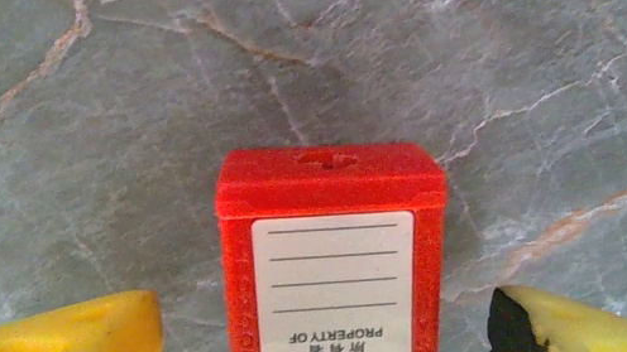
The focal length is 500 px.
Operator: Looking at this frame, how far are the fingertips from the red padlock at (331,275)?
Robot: 1.3 cm
